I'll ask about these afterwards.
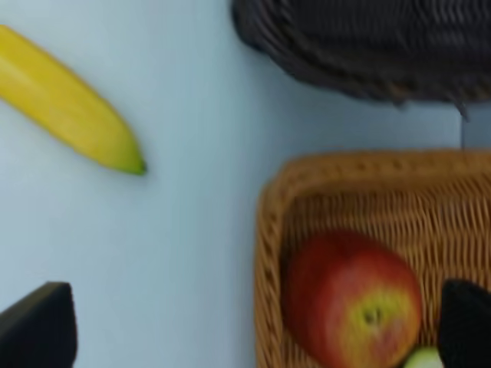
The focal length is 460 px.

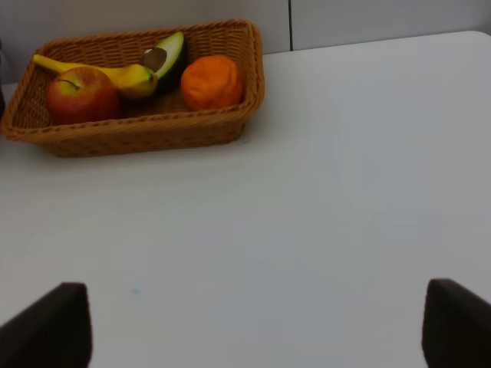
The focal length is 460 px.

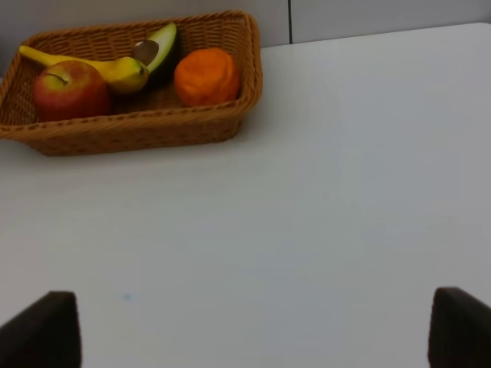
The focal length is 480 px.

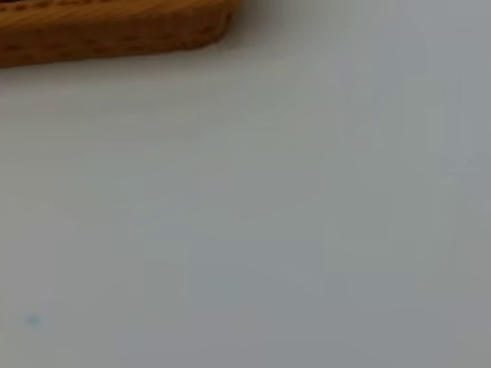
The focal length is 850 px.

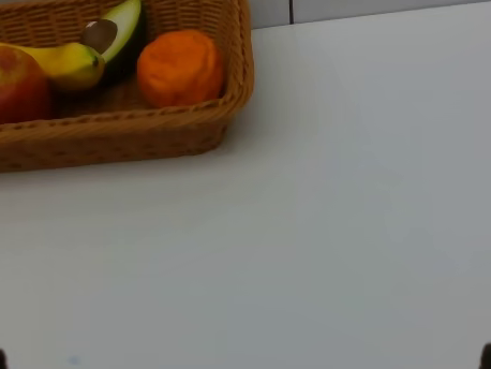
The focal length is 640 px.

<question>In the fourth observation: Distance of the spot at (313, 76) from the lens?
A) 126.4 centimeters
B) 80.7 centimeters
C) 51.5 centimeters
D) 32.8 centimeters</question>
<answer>C)</answer>
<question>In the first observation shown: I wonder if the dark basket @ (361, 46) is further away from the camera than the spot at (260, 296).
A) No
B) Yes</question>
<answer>B)</answer>
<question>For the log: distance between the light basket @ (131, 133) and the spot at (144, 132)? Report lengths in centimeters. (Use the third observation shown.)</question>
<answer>1.4 centimeters.</answer>
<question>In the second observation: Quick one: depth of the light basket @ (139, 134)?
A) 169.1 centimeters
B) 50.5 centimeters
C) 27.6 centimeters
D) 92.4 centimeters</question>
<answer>B)</answer>
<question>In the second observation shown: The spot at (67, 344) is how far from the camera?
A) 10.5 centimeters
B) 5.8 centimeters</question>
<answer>A)</answer>
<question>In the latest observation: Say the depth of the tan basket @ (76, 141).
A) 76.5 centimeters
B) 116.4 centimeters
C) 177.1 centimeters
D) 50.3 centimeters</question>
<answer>D)</answer>
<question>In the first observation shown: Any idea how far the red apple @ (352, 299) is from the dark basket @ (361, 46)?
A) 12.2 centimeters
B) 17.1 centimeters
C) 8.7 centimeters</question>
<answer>B)</answer>
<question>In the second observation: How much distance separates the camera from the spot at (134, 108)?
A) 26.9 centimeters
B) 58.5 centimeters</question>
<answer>B)</answer>
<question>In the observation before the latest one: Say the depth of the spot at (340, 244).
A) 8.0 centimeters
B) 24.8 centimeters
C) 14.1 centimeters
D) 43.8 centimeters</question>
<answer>D)</answer>
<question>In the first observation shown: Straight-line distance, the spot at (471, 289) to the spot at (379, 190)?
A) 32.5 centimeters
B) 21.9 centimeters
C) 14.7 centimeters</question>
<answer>B)</answer>
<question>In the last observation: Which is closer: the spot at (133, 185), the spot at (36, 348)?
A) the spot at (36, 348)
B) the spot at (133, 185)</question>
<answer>A)</answer>
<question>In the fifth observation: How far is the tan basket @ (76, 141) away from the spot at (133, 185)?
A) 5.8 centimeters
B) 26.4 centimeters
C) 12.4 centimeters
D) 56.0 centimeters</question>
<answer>A)</answer>
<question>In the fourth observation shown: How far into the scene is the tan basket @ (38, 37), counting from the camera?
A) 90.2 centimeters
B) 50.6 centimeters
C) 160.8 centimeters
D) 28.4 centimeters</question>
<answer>B)</answer>
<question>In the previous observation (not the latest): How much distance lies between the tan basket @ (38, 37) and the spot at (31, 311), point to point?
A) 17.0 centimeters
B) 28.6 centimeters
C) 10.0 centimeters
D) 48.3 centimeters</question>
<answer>A)</answer>
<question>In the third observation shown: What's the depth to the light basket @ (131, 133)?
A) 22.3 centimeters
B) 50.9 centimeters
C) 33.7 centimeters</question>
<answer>B)</answer>
